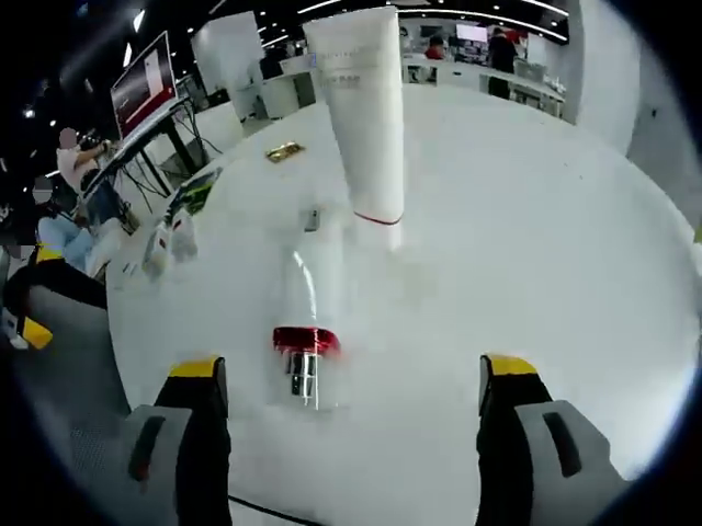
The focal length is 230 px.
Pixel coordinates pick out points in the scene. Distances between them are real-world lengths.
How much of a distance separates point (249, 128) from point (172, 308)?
3.90m

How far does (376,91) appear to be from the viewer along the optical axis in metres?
0.10

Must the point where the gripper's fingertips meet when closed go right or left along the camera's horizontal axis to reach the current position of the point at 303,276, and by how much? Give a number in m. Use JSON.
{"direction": "left", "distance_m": 0.049}

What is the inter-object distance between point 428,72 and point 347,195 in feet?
14.18

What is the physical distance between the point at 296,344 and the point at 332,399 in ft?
0.16

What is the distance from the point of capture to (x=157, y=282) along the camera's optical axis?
0.23 m

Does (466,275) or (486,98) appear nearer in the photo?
(466,275)

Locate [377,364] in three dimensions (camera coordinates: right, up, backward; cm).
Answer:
(1.7, -7.1, -14.5)

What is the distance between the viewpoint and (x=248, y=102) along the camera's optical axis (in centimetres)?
318.8

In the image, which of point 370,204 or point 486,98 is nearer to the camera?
point 370,204

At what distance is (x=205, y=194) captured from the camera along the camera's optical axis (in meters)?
0.34

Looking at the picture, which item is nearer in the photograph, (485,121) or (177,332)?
(177,332)

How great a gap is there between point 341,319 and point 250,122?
448.1 centimetres

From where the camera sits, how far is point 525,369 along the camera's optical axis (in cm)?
7.1

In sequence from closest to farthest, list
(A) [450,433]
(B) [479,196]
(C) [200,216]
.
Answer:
1. (A) [450,433]
2. (B) [479,196]
3. (C) [200,216]

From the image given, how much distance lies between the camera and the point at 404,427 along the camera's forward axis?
0.375 ft

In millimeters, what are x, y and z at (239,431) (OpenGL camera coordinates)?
(-83, -126, -120)

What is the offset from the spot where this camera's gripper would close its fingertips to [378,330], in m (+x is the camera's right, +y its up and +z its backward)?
(0.007, 0.005, -0.032)

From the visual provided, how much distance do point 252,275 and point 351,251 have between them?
0.322 ft

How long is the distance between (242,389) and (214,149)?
6.769ft

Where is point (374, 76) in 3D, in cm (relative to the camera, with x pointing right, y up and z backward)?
(1.1, 9.9, -9.6)

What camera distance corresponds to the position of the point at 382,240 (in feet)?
0.65

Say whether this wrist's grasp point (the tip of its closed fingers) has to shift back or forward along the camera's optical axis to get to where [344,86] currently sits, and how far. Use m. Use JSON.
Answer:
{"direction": "back", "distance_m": 0.021}

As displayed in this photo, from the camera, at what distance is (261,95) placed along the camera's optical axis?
111.15 inches

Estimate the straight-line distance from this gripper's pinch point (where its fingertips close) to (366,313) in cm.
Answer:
4.4

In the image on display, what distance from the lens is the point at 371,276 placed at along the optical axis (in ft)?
0.62

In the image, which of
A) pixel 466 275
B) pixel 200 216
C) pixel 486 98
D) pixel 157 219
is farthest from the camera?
pixel 486 98
